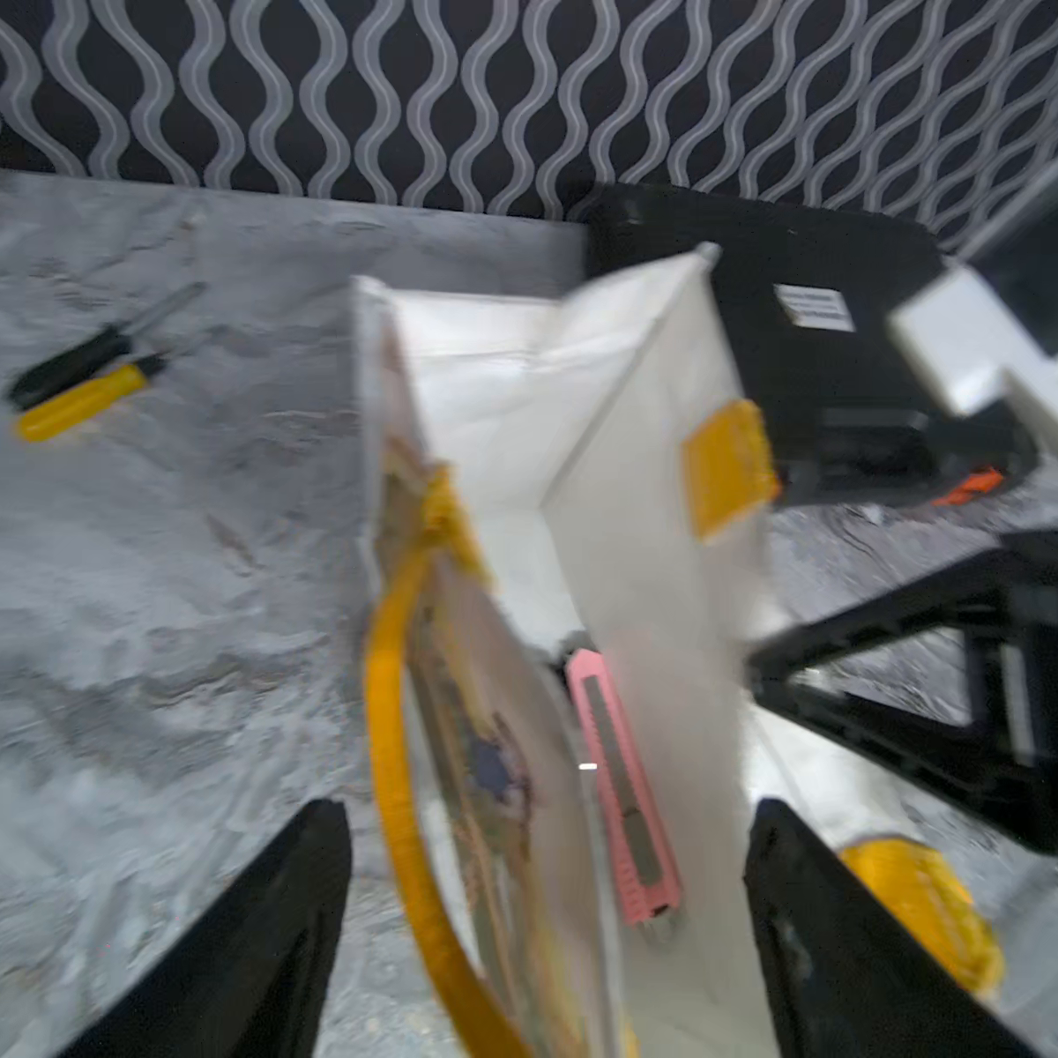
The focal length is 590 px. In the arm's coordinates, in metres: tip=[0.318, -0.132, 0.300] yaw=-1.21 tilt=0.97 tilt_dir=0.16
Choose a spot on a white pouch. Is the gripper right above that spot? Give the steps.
White pouch: at (522, 384)
Spot straight below the gripper: (413, 833)
Offset right in the picture ~ 0.017 m
Offset up in the picture ~ 0.165 m
Picture right, in the arm's axes = (cos(yaw), sin(yaw)) = (cos(-1.21), sin(-1.21)) = (0.353, -0.936)
Picture up, in the arm's axes = (-sin(yaw), cos(yaw)) = (0.936, 0.353)
Move = offset right * picture right + offset up * picture up = 0.017 * (0.353, -0.936) + 0.165 * (0.936, 0.353) = (0.160, 0.042) m
Target = tip + move = (0.318, -0.132) + (0.160, 0.042) = (0.478, -0.090) m
Distance to move = sqrt(0.160**2 + 0.042**2) = 0.165 m
Lined up (within 0.02 m)? 0.165 >= 0.02, so no
